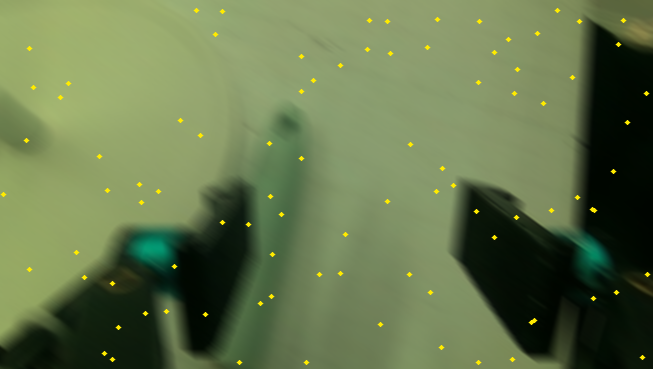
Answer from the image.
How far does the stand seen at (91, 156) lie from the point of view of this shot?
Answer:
About 0.176 meters
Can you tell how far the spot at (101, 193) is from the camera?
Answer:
About 0.169 meters
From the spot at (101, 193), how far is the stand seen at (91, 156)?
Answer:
About 0.022 meters
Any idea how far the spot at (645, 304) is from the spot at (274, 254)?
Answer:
About 0.125 meters
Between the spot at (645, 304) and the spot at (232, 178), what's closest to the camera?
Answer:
The spot at (645, 304)
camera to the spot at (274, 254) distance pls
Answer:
About 0.160 meters
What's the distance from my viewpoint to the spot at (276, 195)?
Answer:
About 0.169 meters
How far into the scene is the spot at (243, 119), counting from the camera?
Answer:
About 0.202 meters
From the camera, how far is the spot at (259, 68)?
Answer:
About 0.217 meters
